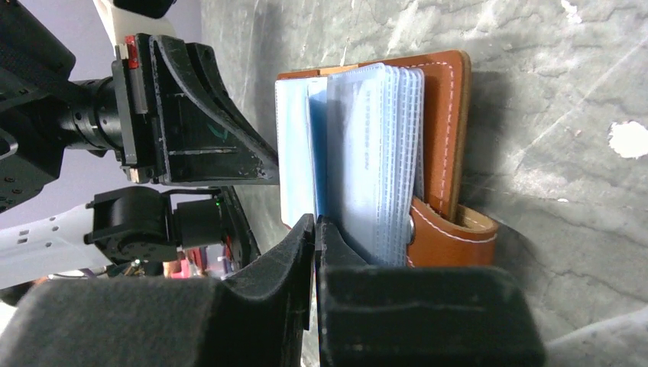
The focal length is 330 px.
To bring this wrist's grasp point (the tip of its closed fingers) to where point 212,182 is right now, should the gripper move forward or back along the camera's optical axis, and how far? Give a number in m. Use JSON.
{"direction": "forward", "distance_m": 0.084}

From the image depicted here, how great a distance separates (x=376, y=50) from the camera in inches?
5.22

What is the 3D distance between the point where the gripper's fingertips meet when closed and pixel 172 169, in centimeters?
13.4

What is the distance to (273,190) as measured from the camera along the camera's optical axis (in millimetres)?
278

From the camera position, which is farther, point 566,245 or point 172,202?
point 172,202

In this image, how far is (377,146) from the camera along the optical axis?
0.100 meters

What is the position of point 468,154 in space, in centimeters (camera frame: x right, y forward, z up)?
(4.1, 9.8, 0.8)

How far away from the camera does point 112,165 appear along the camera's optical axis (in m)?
0.624

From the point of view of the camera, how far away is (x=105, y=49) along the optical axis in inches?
20.86

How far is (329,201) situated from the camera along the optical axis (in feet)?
0.476

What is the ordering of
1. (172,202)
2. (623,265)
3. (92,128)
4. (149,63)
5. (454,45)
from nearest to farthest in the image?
(623,265) < (454,45) < (149,63) < (92,128) < (172,202)

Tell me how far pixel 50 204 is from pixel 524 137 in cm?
76.5

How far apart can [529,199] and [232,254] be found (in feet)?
1.281

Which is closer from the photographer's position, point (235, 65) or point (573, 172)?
point (573, 172)

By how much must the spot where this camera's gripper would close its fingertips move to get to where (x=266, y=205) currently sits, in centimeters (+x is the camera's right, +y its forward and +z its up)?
(-5.2, 15.2, -0.3)

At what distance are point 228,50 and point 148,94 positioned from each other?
0.623ft

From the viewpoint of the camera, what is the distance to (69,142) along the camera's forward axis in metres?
0.264

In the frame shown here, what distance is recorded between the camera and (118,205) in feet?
1.236

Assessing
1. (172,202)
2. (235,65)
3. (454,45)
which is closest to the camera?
(454,45)

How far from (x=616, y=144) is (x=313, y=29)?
0.502ft

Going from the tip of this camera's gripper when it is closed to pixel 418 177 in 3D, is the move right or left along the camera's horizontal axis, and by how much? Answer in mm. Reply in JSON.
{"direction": "right", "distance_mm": 31}

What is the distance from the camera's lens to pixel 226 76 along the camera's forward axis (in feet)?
1.338

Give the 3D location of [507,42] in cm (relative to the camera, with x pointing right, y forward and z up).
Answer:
(4.5, 8.4, 3.5)

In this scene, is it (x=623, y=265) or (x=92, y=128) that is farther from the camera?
(x=92, y=128)

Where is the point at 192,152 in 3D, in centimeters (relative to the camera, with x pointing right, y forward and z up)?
(-9.5, 22.8, 2.0)

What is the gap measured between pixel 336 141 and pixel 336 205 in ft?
0.085

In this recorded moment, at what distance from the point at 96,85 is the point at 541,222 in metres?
0.289
